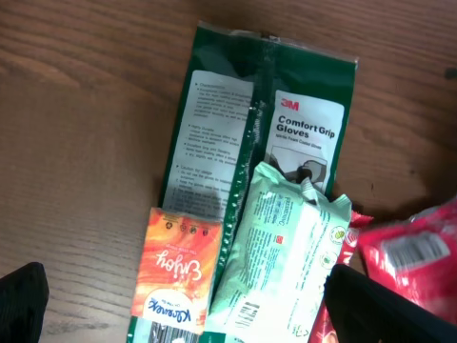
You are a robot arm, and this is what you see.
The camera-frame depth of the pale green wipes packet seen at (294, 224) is 21.1 cm.
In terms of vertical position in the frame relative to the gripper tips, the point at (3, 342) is further down.
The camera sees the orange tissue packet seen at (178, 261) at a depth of 20.2 cm.
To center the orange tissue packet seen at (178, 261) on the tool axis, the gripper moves 0.3 cm left and 6.9 cm down.
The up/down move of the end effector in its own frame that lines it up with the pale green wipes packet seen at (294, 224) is 5.3 cm down.
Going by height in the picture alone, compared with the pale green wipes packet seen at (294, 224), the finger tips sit lower.
